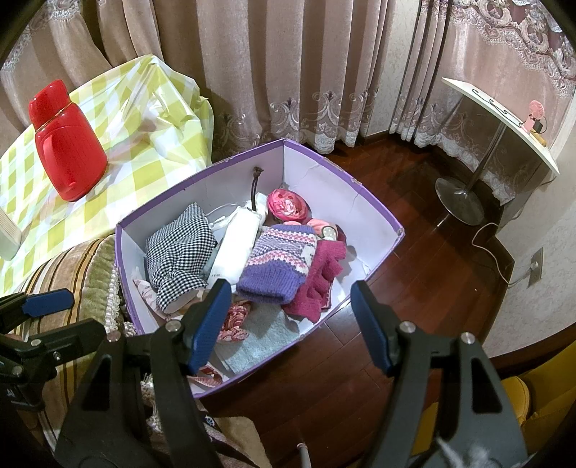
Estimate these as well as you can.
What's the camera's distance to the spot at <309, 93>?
0.872 m.
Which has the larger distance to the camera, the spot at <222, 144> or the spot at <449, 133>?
The spot at <449, 133>.
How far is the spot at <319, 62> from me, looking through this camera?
0.756 m.
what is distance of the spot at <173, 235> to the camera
0.266 m.
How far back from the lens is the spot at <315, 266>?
0.273 m.
